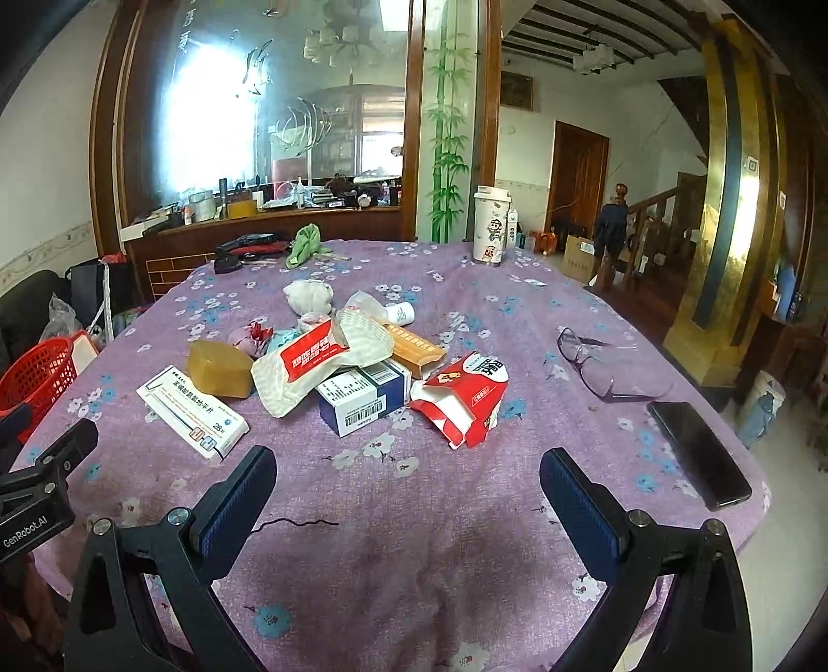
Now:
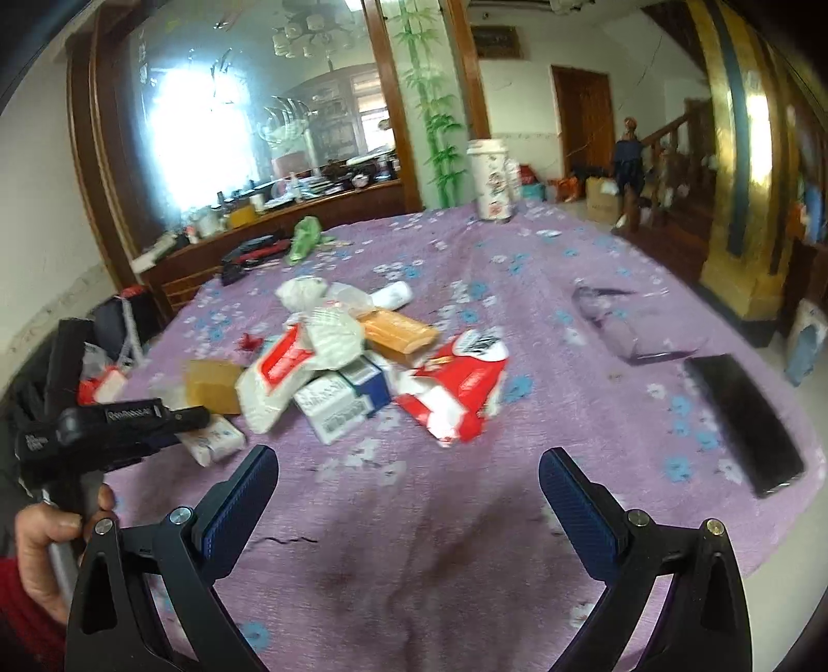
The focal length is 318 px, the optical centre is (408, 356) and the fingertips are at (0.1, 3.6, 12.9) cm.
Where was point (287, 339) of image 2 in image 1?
[315, 333]
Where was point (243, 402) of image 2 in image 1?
[258, 385]
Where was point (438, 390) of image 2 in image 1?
[450, 399]
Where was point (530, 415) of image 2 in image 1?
[525, 430]
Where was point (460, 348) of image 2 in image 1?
[469, 367]
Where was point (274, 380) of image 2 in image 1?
[298, 369]
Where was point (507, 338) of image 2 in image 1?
[503, 367]
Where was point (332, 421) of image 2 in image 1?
[353, 414]
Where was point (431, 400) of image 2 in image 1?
[446, 407]
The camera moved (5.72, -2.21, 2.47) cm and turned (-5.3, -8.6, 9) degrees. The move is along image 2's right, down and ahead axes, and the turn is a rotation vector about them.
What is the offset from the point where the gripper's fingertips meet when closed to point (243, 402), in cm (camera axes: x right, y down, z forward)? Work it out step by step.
Same point in image 1: (258, 385)
Lens distortion: too large to triangulate
Estimated depth ≈ 25.3 cm
Right of the camera ≈ -14.7 cm
Down from the camera ≈ 4.0 cm
Offset = (right, down, depth) - fingertips = (-14.7, 4.0, 25.3) - (0.1, 3.6, 12.9) = (-14.8, 0.4, 12.4) cm
Would the fingertips close on that exact spot? no
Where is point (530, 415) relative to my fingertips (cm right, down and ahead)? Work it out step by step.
Same point in image 1: (525, 430)
Lens distortion: small
Without the rotation = (525, 430) rotated by (5.3, 8.6, -9) degrees = (589, 380)
Shift in x = 589 - 530 = 59 px
Pixels from centre = 589 - 408 = 181 px
Depth = (focal length * move right - pixels from centre * move ahead) / shift = (318 * 5.72 - 181 * 2.47) / 59 = (1818.96 - 447.07) / 59 = 1371.89 / 59 = 23.3 cm
Right of the camera ≈ 9.5 cm
Down from the camera ≈ 4.6 cm
Offset = (right, down, depth) - fingertips = (9.5, 4.6, 23.3) - (0.1, 3.6, 12.9) = (9.4, 1.0, 10.4) cm
Would the fingertips close on that exact spot? no
